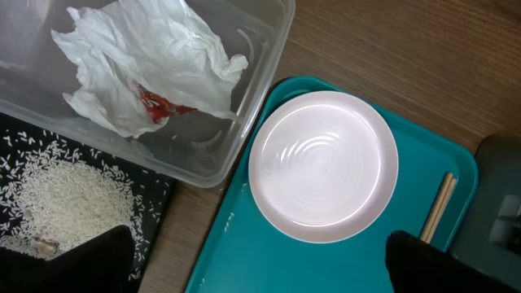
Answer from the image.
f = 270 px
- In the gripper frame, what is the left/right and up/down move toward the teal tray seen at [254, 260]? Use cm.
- 1.0 centimeters to the left; 21.2 centimeters down
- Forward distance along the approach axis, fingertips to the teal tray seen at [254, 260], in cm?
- approx. 17.3 centimeters
